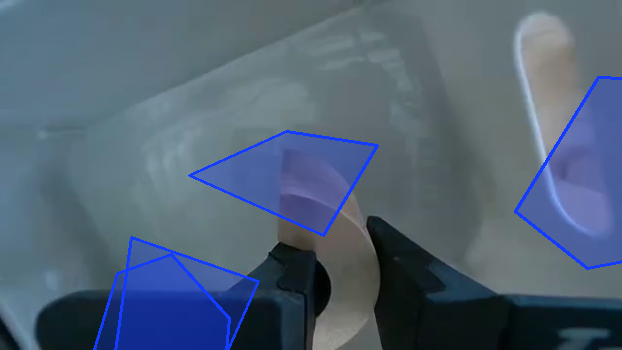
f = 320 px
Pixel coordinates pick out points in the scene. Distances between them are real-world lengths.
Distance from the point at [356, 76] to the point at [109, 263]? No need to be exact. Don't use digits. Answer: fifteen centimetres
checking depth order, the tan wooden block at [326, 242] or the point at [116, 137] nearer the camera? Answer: the tan wooden block at [326, 242]
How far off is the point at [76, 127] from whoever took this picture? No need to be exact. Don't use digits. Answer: fourteen centimetres
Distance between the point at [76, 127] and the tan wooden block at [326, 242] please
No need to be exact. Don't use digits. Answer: thirteen centimetres
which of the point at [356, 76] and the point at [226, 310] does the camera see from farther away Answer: the point at [356, 76]
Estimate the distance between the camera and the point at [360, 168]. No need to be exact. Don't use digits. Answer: fourteen centimetres
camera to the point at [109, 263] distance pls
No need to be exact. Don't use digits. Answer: sixteen centimetres
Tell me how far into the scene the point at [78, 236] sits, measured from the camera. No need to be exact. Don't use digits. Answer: fifteen centimetres
